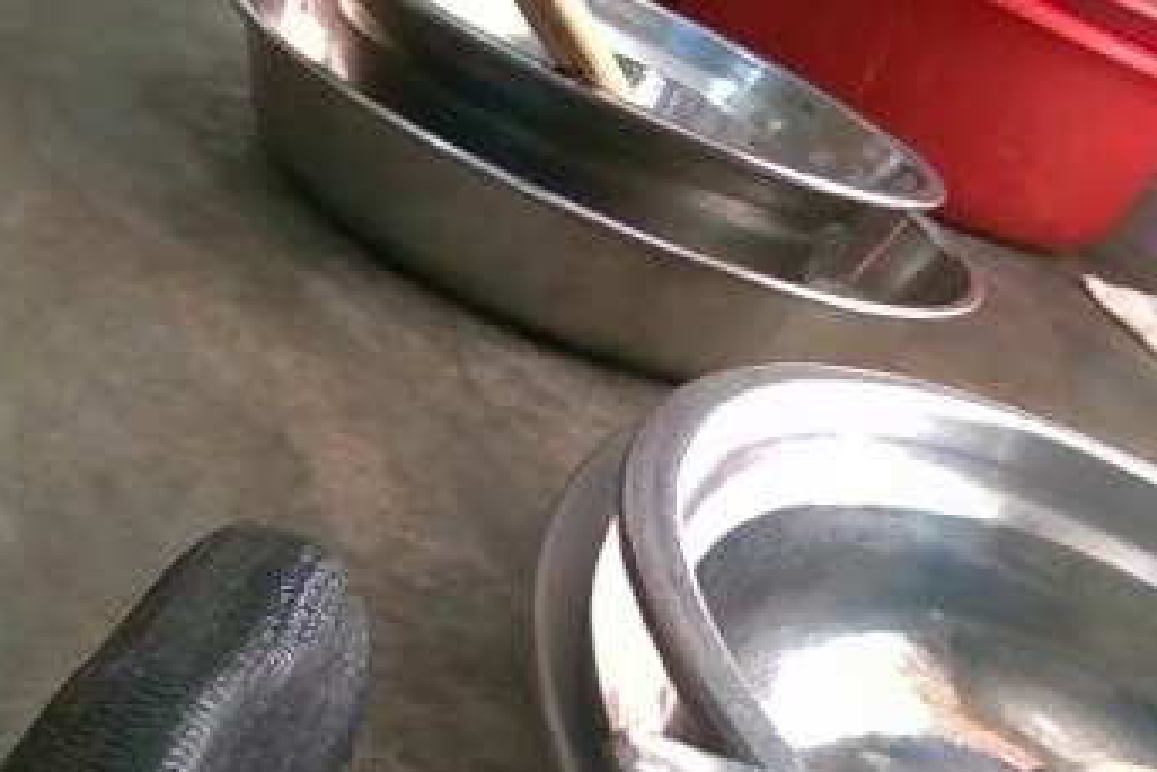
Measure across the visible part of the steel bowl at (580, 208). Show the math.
Actual size ~ 14.2 cm
Endpoints: (252, 66), (891, 344)
Size in the image = sqrt((891 - 252)**2 + (344 - 66)**2) = 697 px
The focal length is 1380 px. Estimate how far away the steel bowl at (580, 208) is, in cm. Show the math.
Distance from the camera = focal length * actual size / size in the image = 1380 * 14.2 / 697 = 28.1 cm
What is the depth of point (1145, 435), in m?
0.421
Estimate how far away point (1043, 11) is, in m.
0.506
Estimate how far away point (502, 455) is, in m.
0.230
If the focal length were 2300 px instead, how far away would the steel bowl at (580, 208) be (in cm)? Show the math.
Distance from the camera = focal length * actual size / size in the image = 2300 * 14.2 / 697 = 46.9 cm
